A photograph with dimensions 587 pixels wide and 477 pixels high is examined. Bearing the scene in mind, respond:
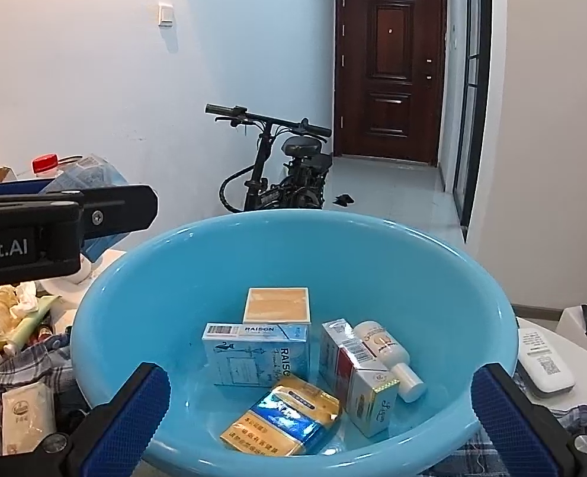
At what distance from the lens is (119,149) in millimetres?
1118

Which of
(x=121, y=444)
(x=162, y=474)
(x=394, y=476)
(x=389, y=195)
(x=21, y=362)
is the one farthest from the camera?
(x=389, y=195)

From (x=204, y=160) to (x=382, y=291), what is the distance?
4.772 feet

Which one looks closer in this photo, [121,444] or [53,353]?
[121,444]

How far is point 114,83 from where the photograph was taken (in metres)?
1.03

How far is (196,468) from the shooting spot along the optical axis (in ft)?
0.38

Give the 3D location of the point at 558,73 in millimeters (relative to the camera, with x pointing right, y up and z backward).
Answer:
(972, 645, -993)

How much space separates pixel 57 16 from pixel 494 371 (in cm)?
118.1

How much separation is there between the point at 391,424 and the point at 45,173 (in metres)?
0.51

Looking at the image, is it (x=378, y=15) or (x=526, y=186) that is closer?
(x=526, y=186)

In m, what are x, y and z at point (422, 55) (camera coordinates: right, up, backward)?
(1.307, 1.948, -3.310)

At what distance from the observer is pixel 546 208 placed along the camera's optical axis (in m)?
1.22

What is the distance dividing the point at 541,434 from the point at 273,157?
2.33 metres

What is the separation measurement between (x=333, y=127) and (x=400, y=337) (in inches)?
153.16

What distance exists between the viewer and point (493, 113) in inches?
49.65

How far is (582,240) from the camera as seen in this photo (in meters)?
1.20

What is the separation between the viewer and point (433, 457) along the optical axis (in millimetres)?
120

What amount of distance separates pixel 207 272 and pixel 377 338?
173mm

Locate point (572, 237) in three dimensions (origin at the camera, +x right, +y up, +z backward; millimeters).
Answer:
(1179, 21, -1215)

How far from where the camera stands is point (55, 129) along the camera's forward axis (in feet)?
2.77

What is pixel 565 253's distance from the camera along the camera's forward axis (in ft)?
4.10

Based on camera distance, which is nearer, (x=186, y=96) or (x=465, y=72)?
(x=186, y=96)

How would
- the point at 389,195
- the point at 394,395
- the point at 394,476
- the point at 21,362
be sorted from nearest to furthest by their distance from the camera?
1. the point at 394,476
2. the point at 394,395
3. the point at 21,362
4. the point at 389,195
